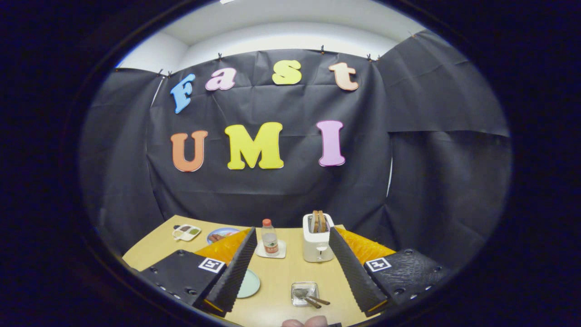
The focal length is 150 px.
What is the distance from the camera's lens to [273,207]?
817 millimetres

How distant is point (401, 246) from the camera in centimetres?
52.2

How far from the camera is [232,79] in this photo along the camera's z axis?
2.232 feet

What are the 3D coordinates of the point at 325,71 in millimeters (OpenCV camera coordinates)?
(184, -652, 691)

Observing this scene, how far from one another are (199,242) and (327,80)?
1231 millimetres

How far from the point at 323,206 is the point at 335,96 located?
74.1cm

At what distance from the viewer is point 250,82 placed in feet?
2.281

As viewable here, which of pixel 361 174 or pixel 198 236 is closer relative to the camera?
pixel 198 236

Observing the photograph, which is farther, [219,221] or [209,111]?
[219,221]

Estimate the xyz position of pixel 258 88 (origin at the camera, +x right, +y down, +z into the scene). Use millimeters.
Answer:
(-203, -503, 703)

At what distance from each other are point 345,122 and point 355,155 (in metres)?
0.219

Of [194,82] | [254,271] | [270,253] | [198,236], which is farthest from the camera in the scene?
[194,82]

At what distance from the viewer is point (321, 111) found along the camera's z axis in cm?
74.0

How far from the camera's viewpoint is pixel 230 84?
686 mm

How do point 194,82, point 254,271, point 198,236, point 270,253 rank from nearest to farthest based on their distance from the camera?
point 254,271 → point 270,253 → point 198,236 → point 194,82

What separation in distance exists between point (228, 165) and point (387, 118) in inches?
39.24

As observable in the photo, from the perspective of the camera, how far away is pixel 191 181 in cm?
77.0

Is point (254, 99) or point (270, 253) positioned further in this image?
point (254, 99)

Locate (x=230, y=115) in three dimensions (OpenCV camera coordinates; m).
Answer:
(-0.361, -0.327, 0.724)

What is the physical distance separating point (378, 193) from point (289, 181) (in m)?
0.549

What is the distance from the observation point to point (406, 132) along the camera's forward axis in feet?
1.982

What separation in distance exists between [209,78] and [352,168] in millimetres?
1136

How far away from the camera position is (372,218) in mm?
804
